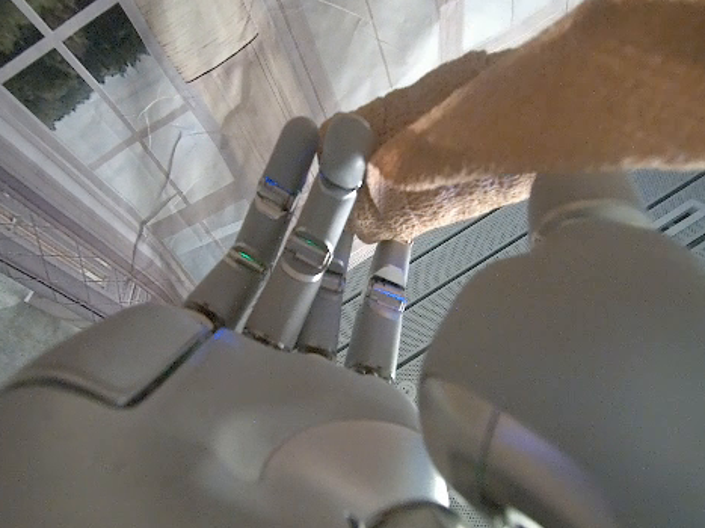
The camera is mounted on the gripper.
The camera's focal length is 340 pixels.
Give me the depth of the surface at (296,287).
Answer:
104 mm.
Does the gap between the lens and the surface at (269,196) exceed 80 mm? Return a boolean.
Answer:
True
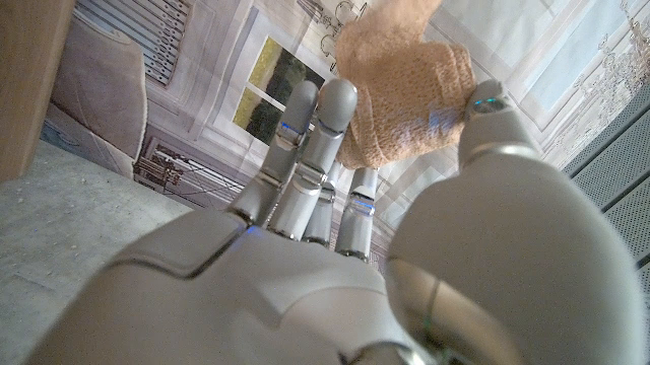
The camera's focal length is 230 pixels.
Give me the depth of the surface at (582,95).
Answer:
418 mm.
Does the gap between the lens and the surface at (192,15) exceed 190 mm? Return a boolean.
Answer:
True
